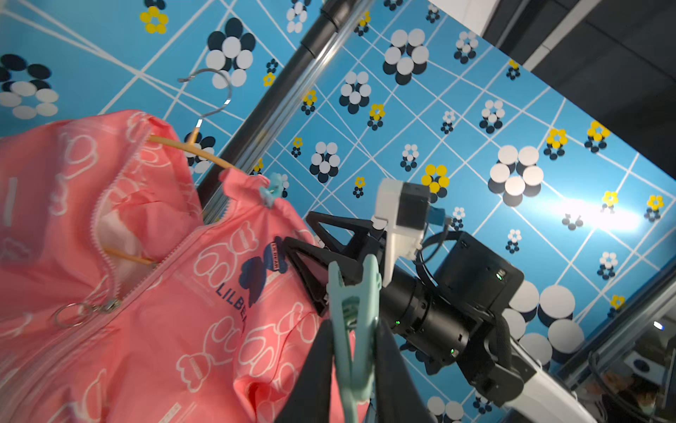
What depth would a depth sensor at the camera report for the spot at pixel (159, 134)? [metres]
0.252 m.
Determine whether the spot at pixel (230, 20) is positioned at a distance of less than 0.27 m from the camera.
No.
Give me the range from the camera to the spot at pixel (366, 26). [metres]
0.701 m.
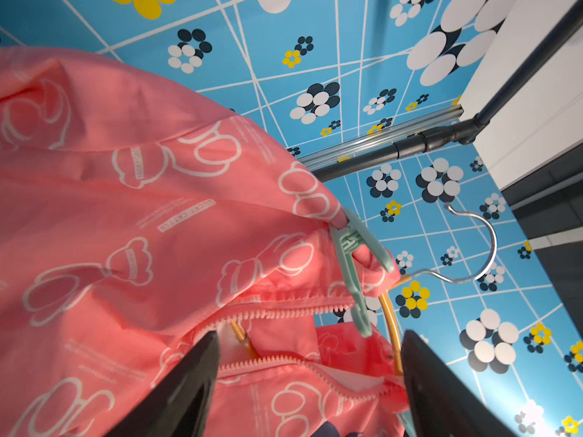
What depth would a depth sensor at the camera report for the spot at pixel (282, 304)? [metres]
0.169 m.
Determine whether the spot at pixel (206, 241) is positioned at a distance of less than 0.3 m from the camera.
Yes.
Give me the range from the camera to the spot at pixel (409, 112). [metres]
0.737 m.
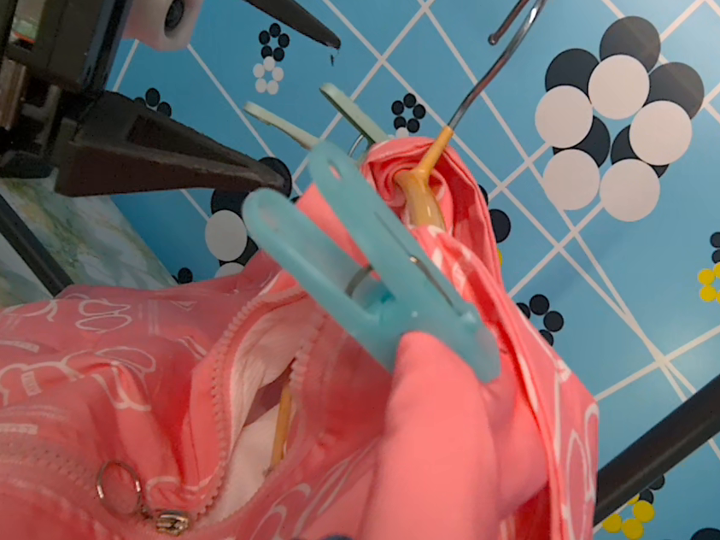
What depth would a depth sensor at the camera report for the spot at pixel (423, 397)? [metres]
0.101 m.
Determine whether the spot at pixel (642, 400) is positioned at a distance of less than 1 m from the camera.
Yes.
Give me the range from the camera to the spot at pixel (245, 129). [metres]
0.689 m.
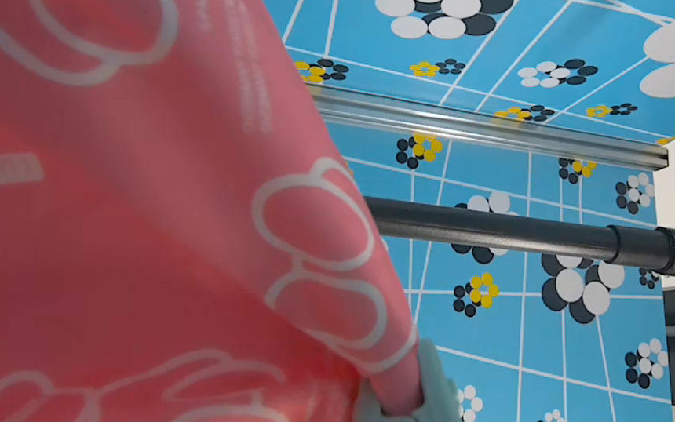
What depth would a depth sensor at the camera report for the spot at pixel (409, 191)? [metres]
0.783 m.
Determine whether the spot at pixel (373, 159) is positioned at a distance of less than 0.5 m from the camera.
No.
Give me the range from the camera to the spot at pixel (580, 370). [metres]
0.730 m.
